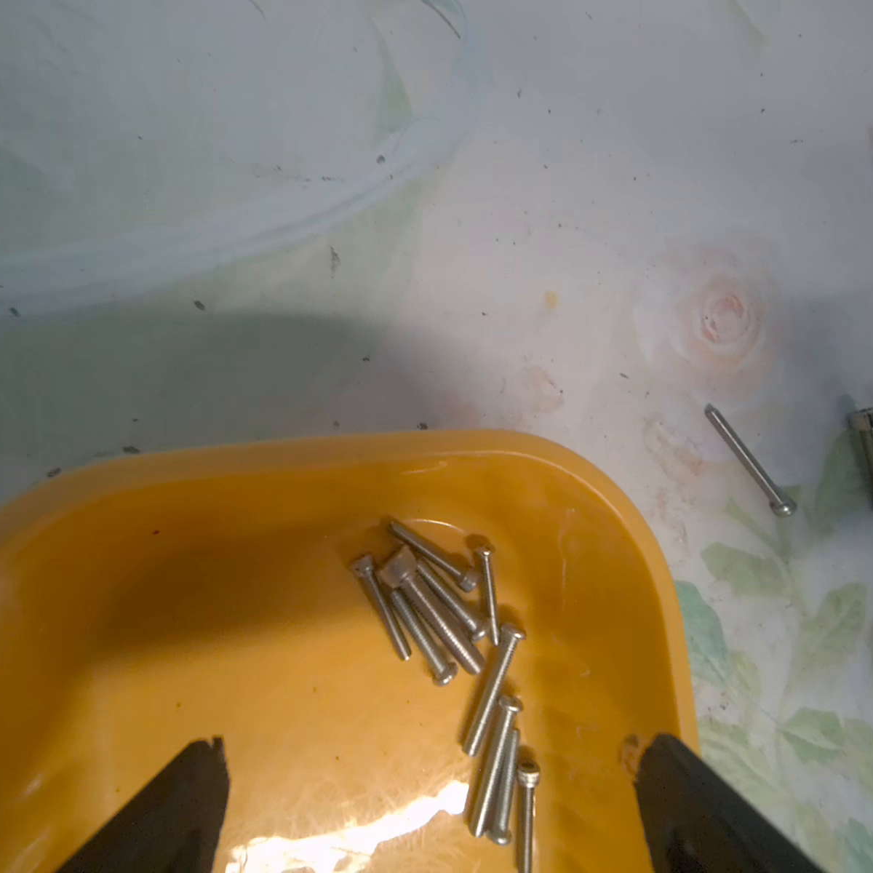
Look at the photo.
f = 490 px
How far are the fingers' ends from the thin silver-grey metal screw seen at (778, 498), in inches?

7.7 in away.

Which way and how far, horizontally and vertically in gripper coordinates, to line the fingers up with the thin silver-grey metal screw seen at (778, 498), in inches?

You'd move 6.0 in right and 0.8 in down.

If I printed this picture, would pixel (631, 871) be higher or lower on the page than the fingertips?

In the picture, pixel (631, 871) appears lower than the fingertips.

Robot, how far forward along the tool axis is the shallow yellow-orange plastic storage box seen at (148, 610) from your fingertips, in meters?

I'd say 0.047 m.

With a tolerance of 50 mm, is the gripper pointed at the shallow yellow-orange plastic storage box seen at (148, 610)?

No.

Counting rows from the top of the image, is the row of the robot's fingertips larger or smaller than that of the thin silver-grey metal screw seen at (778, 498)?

The row number is larger for the robot's fingertips.

